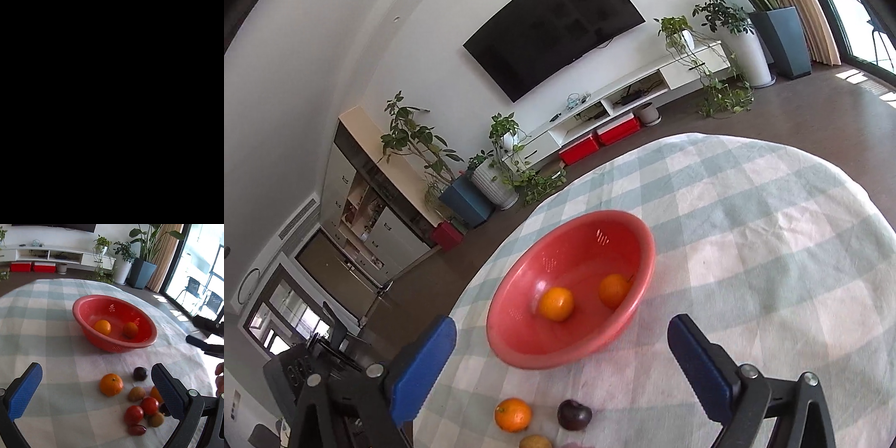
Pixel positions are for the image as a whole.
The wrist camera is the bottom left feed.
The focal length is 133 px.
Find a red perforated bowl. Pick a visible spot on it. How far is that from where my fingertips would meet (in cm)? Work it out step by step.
Where the fingertips would meet: at (95, 360), depth ≈ 13.1 cm
Red perforated bowl: at (148, 329), depth ≈ 30.4 cm
Forward = object depth - fingertip depth = 30.4 - 13.1 = 17.3 cm
Right of the fingertips ≈ 12.6 cm
Down from the fingertips ≈ -2.6 cm
Distance = sqrt(forward^2 + right^2 + down^2) = sqrt(17.3^2 + 12.6^2 + (-2.6)^2) = 21.6 cm
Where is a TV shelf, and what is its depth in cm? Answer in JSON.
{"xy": [49, 255], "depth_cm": 169.2}
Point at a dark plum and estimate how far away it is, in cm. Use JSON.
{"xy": [140, 373], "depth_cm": 23.8}
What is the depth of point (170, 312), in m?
1.918
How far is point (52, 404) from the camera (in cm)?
16.6
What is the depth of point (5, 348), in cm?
21.2
